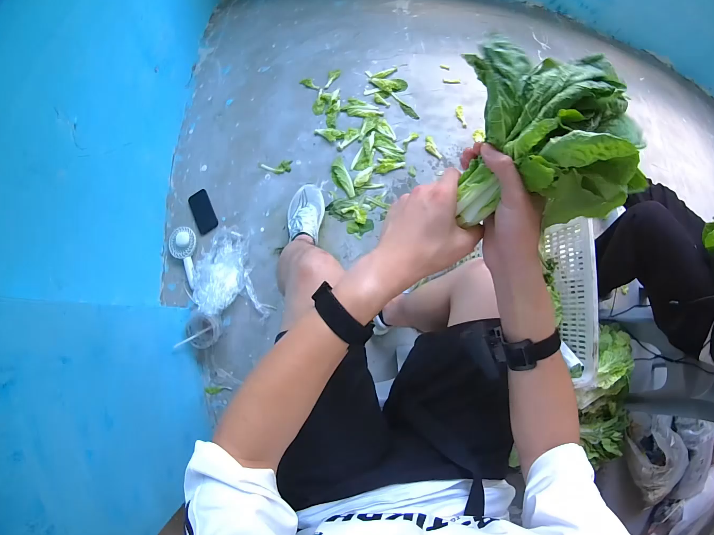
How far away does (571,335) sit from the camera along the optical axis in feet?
2.57

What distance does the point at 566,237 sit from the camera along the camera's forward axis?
2.700 ft

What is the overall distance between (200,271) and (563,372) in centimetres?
88.4

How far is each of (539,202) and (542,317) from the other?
0.12m

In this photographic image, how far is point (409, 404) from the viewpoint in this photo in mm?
470

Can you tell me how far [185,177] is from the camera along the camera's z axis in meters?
0.99

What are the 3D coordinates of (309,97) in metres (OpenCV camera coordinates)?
(-0.189, -0.604, 1.056)

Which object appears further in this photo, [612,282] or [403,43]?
[403,43]

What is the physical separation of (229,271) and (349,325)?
726 millimetres

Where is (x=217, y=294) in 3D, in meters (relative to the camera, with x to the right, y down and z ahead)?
(-0.397, 0.073, 0.864)

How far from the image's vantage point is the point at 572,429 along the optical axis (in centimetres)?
29.0

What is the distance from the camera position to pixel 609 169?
0.766ft

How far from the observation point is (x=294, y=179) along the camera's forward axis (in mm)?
1018

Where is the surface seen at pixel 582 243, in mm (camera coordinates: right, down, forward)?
(616, -73, 746)

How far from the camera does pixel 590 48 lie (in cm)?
121.8

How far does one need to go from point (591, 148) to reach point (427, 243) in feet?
0.57

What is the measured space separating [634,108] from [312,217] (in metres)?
1.95

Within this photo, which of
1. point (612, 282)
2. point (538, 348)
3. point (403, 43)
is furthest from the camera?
point (403, 43)

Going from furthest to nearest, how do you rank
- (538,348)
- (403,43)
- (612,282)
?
1. (403,43)
2. (612,282)
3. (538,348)

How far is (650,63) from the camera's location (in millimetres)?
1289

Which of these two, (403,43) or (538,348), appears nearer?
(538,348)

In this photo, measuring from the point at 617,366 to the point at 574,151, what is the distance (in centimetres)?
77.0
